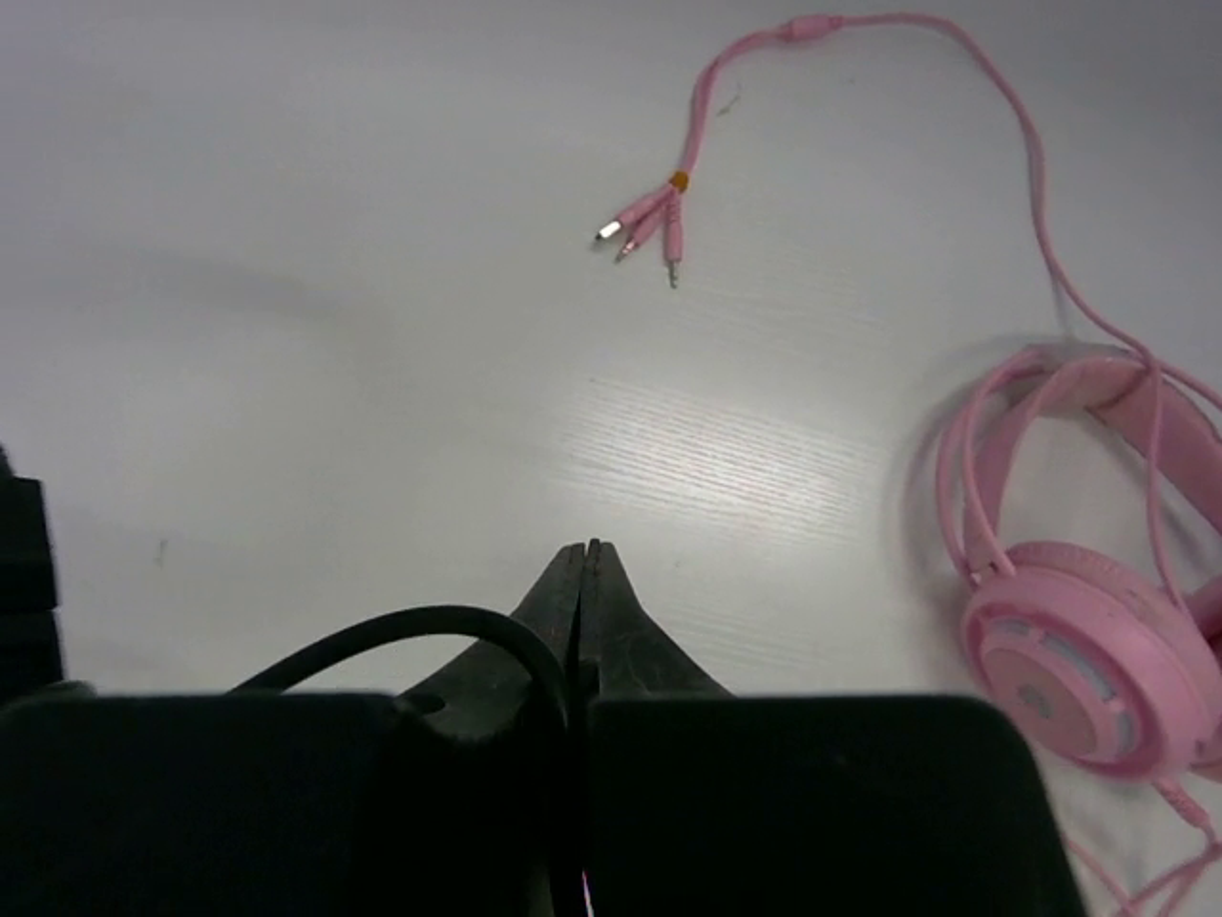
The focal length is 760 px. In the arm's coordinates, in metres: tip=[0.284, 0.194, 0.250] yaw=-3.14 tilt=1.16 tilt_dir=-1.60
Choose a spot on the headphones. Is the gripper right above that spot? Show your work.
Headphones: at (1093, 654)
Going straight down, the gripper lands at: (573, 634)
Offset right in the image: about 0.209 m
Offset up in the image: about -0.014 m
Image right, in the arm's axes = (cos(yaw), sin(yaw)) = (cos(-3.14), sin(-3.14)) = (-1.000, -0.002)
Image up, in the arm's axes = (-sin(yaw), cos(yaw)) = (0.002, -1.000)
Move = offset right * image right + offset up * image up = 0.209 * (-1.000, -0.002) + (-0.014) * (0.002, -1.000) = (-0.209, 0.014) m
Goal = tip + move = (0.284, 0.194) + (-0.209, 0.014) = (0.075, 0.208) m
Length of the move = sqrt((-0.209)^2 + 0.014^2) = 0.209 m
Lined up (within 0.02 m)? 0.209 >= 0.02, so no
